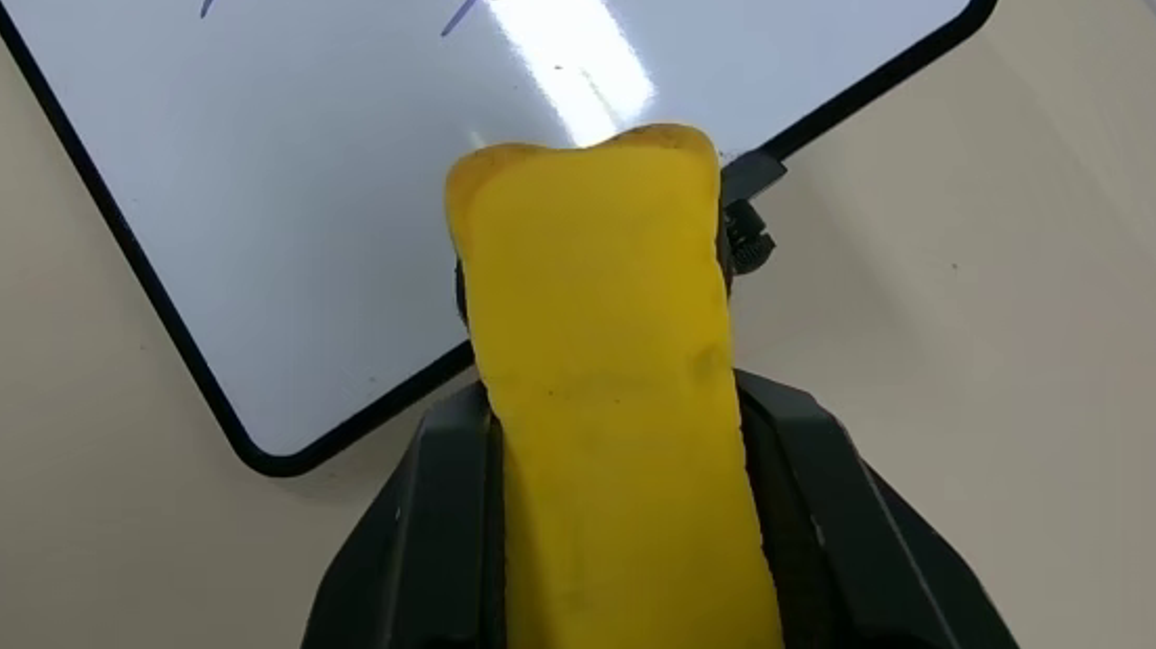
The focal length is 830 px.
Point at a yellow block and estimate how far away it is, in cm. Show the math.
Pixel: (612, 543)
Endpoints: (505, 457), (739, 427)
Apparent size = √((739 - 505)² + (457 - 427)²) = 236 px
Physical size ≈ 2.2 cm
Depth = focal length · physical size / apparent size = 830 · 2.2 / 236 = 7.7 cm
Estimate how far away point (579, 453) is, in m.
0.077
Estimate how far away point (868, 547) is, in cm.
6.4
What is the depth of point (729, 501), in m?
0.075
